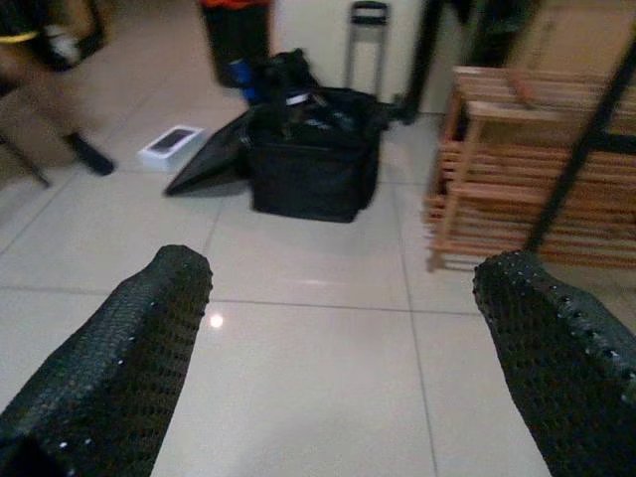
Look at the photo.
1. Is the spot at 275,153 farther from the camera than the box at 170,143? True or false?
False
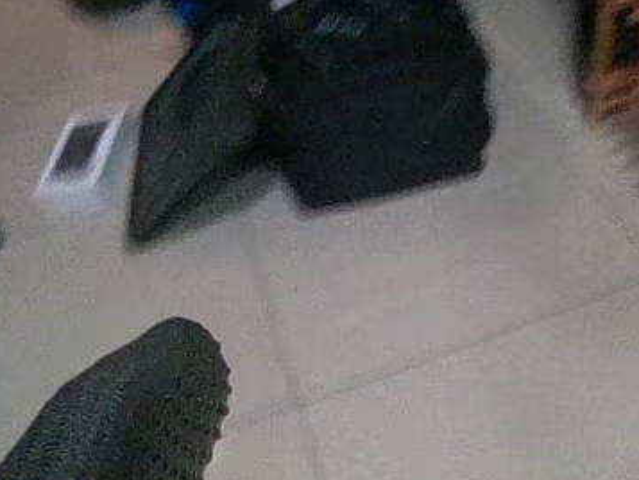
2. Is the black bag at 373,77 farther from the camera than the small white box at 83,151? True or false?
False
